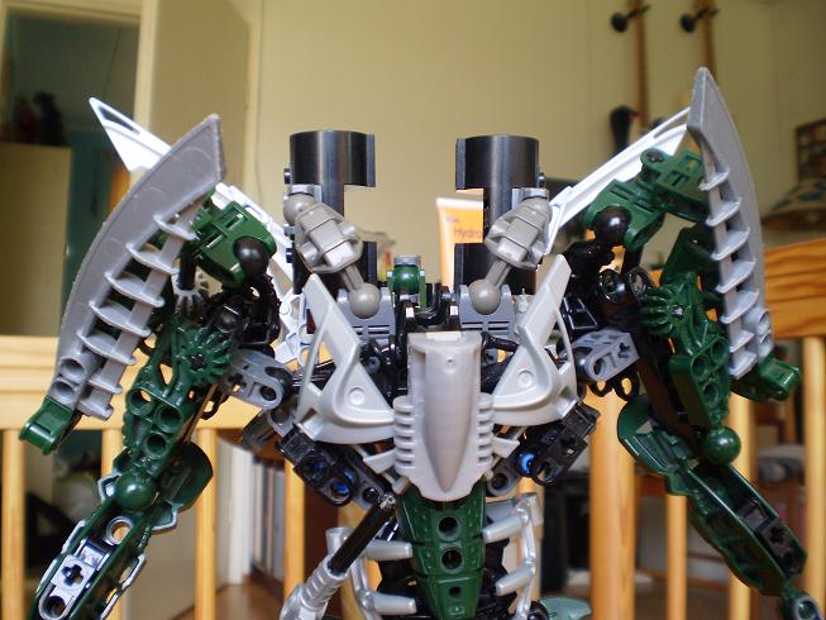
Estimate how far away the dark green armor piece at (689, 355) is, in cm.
24.2
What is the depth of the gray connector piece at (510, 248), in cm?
26.2
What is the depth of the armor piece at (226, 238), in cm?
25.0
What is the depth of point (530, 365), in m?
0.228
